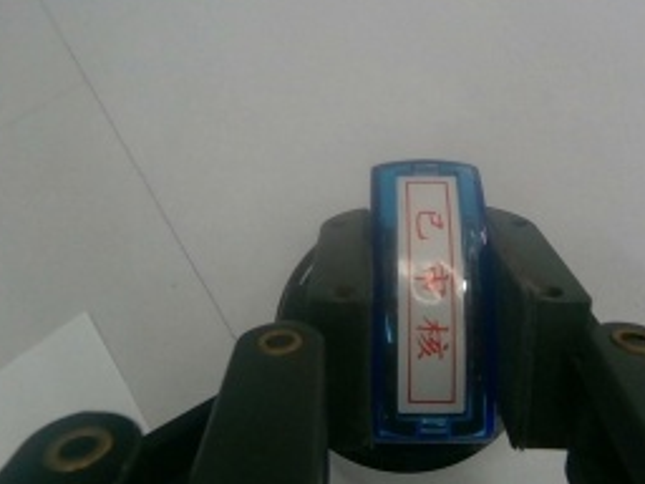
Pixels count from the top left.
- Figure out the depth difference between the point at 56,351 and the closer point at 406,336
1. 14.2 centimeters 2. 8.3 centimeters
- 2
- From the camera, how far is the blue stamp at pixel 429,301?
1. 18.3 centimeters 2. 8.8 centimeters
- 2
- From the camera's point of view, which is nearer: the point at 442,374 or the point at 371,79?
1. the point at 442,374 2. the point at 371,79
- 1
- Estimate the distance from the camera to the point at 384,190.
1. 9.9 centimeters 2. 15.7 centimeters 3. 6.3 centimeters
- 1
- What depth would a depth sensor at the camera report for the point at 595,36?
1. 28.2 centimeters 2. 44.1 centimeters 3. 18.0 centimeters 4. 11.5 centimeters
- 3
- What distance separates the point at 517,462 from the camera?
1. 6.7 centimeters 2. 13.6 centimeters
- 2
